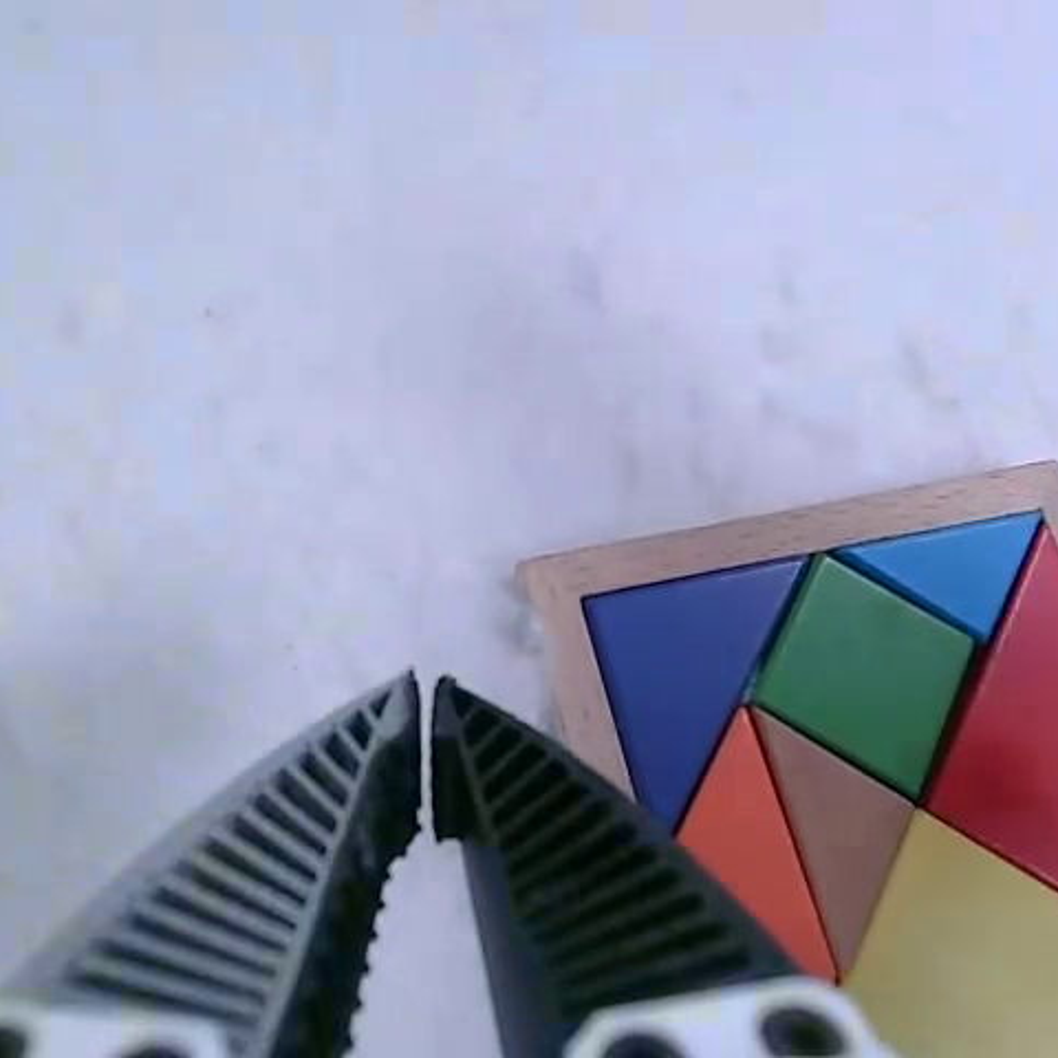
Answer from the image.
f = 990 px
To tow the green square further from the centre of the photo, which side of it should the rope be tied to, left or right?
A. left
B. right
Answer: B.
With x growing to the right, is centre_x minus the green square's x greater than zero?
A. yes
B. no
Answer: B.
